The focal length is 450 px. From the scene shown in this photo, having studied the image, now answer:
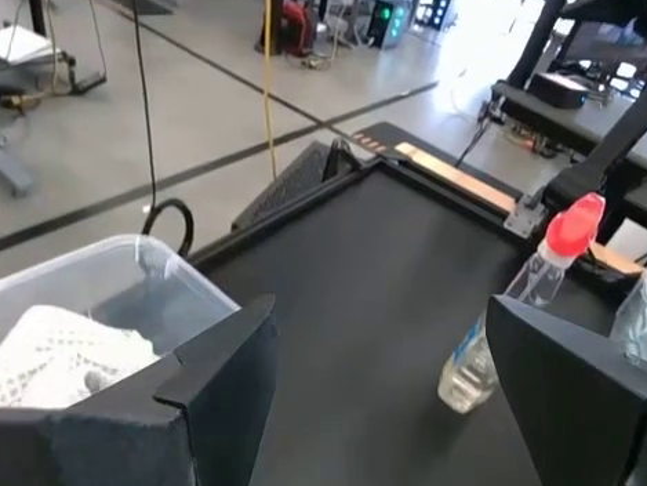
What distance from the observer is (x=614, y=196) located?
3.413 ft

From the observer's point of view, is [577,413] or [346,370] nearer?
[577,413]

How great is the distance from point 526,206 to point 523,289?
0.560 m

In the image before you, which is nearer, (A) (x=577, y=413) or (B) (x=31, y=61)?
(A) (x=577, y=413)

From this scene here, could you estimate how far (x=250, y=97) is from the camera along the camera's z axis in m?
3.179

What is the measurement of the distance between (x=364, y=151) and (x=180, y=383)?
2.927m

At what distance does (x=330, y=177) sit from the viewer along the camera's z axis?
0.920 meters

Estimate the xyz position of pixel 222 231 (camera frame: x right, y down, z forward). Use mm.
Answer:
(-444, -51, 2011)

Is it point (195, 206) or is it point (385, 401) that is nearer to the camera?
point (385, 401)

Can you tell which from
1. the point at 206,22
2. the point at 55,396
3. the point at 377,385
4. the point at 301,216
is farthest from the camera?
the point at 206,22

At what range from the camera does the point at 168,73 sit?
10.395ft

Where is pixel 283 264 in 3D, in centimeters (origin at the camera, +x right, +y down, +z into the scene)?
(-5.7, 3.1, 65.1)

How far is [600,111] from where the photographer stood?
46.78 inches

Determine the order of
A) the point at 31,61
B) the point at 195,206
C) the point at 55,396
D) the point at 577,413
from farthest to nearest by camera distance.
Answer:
1. the point at 31,61
2. the point at 195,206
3. the point at 55,396
4. the point at 577,413

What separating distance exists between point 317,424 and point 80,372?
25.1 cm

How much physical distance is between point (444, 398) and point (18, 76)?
2.947m

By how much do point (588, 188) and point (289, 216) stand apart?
504mm

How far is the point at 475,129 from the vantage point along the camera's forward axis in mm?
3688

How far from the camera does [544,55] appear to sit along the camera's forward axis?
1155 mm

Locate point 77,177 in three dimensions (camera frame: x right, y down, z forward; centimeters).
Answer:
(-111.2, -29.7, 207.8)

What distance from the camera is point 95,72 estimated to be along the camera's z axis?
288.2cm

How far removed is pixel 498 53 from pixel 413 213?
4.776 metres

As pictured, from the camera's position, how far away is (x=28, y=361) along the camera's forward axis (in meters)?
0.303
